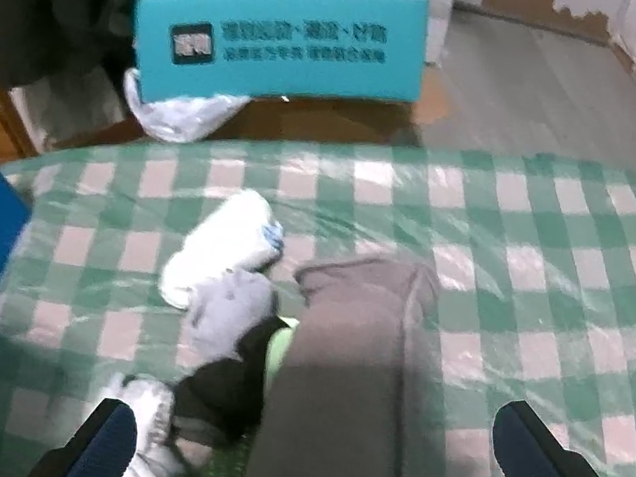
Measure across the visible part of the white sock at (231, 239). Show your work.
Real size ≈ 8.5 cm
Edge pixels: (161, 278), (272, 217)
Size in pixels = √((272 - 161)² + (278 - 217)²) = 127 px
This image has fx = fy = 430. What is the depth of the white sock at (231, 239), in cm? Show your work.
Depth = focal length · real size / size in pixels = 430 · 8.5 / 127 = 28.8 cm
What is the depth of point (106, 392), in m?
0.24
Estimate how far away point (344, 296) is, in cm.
23.8
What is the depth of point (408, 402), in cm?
23.2
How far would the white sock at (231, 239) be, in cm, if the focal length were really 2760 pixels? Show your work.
Depth = focal length · real size / size in pixels = 2760 · 8.5 / 127 = 184.7 cm
